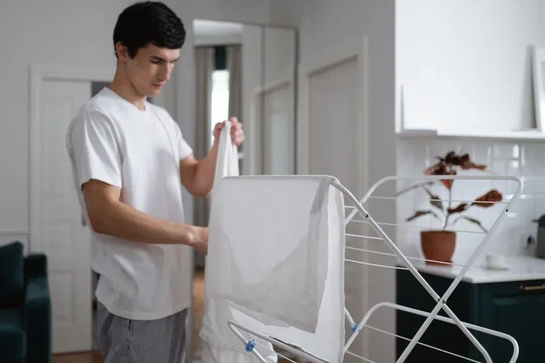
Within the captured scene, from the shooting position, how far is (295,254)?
52.8 inches

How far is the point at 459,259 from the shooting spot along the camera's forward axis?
3248 mm

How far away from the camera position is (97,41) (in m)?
4.49

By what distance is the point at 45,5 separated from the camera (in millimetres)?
4362

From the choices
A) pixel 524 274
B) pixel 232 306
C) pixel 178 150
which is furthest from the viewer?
pixel 524 274

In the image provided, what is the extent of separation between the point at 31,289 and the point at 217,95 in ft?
5.72

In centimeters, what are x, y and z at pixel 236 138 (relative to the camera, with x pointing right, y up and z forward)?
(-11, 14, 191)

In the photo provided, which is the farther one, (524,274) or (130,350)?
(524,274)

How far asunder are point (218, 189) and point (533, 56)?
2.65 metres

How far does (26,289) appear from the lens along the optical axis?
3829mm

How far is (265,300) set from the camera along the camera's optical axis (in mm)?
1409

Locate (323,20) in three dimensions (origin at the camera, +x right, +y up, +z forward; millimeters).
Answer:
(342, 1074, 4014)

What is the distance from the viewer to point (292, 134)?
435 cm

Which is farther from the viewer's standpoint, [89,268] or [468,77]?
[89,268]

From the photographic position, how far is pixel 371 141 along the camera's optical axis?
11.2 feet

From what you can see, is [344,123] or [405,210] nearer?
[405,210]

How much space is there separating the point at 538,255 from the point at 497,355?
90 cm

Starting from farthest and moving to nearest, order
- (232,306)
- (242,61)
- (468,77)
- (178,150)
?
(242,61)
(468,77)
(178,150)
(232,306)

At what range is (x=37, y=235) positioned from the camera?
438cm

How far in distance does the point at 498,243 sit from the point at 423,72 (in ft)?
3.57

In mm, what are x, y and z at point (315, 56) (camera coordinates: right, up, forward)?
(297, 864, 4134)

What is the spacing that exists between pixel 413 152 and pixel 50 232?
2.78 metres

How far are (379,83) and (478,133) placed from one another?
1.97ft
